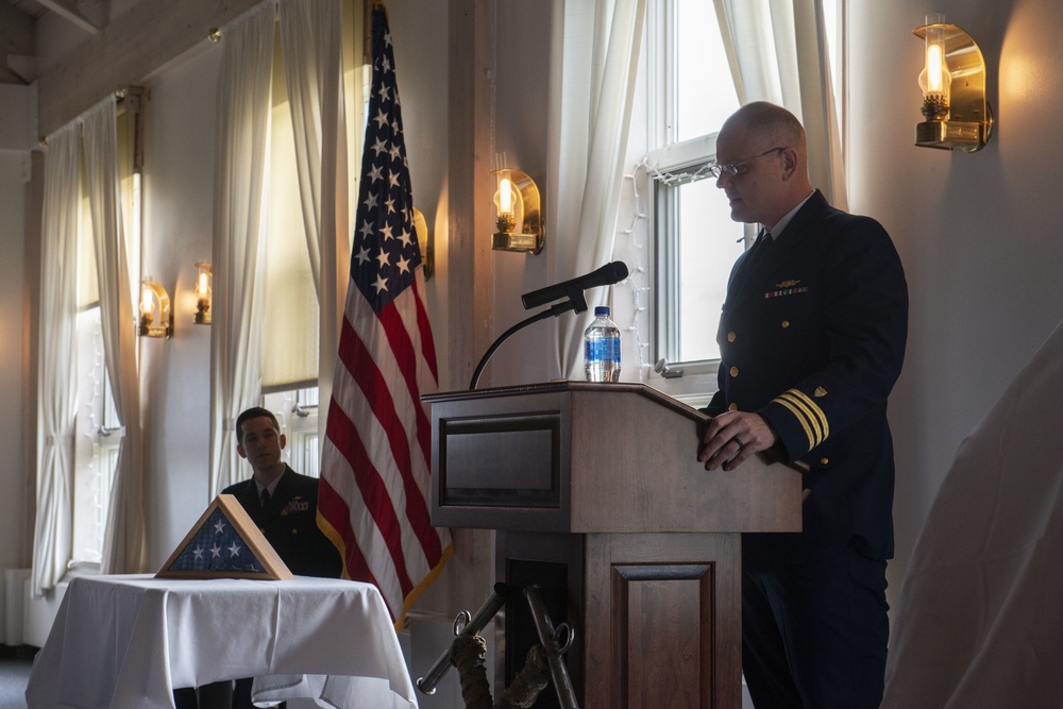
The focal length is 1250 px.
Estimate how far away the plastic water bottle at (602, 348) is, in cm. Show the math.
Edges: (602, 305), (602, 382)
Real size across the line of sight ≈ 23.3 cm
Size in pixels = 382 - 305 = 77 px
Depth = focal length × real size / size in pixels = 1250 × 23.3 / 77 = 378.2 cm
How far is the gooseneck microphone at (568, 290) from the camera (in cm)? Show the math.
Edges: (524, 309), (628, 271)
Real size across the line of sight ≈ 20.3 cm
Size in pixels = √((628 - 524)² + (309 - 271)²) = 111 px
Depth = focal length × real size / size in pixels = 1250 × 20.3 / 111 = 228.6 cm
